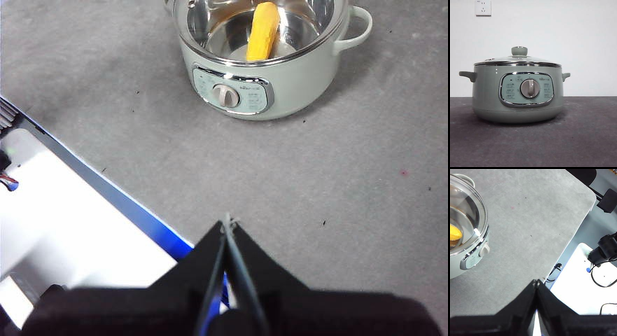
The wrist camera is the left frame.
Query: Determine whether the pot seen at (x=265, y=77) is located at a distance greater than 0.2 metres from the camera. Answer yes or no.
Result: Yes
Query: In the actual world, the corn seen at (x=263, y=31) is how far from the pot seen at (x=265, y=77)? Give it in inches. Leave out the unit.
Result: 4.5
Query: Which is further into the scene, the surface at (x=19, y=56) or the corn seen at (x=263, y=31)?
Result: surface at (x=19, y=56)
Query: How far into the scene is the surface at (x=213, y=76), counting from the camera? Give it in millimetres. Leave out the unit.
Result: 419
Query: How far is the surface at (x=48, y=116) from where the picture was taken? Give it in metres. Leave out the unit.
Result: 0.570
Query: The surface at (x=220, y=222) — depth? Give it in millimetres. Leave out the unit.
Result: 139
